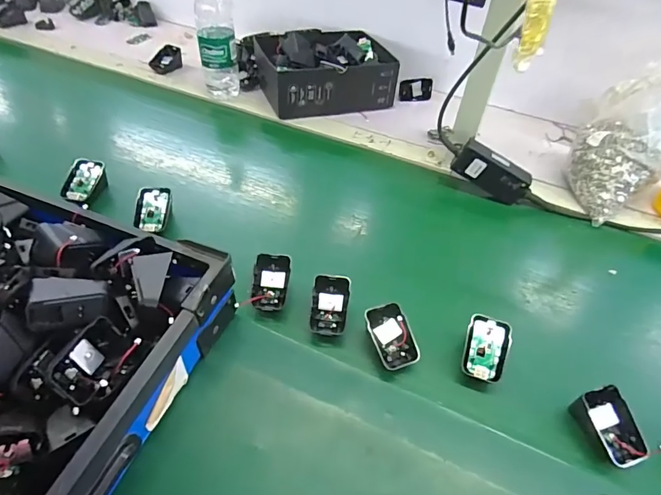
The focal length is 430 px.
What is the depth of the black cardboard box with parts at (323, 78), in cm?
84.7
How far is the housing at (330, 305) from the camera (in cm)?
49.3
